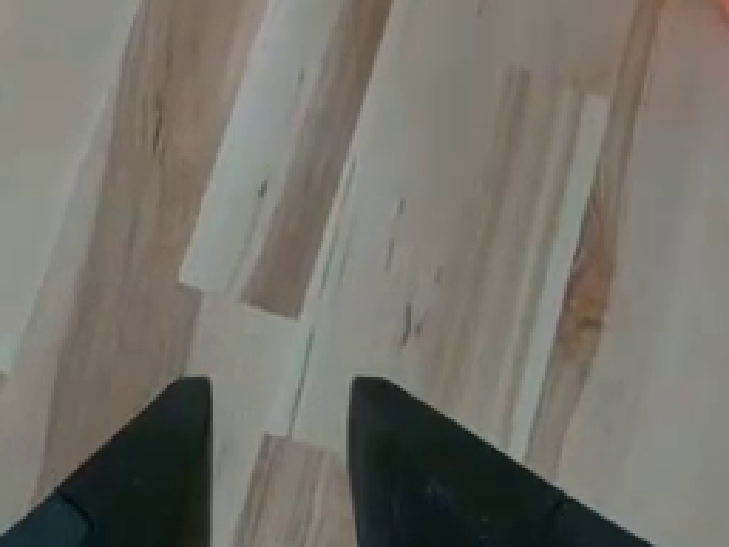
the spot at pixel x=205, y=267 distance from viewpoint (centimeters) ... 31.5
estimated 3D distance, the spot at pixel x=131, y=236 to the spot at pixel x=41, y=188 (centimeters) ... 3.6
camera proximity the spot at pixel x=415, y=344 vs the spot at pixel x=477, y=537 ... spot at pixel x=477, y=537
closer to viewer the spot at pixel x=100, y=525 vs the spot at pixel x=429, y=128 ... spot at pixel x=100, y=525
the spot at pixel x=41, y=188 range from camera (centimeters) ... 30.7
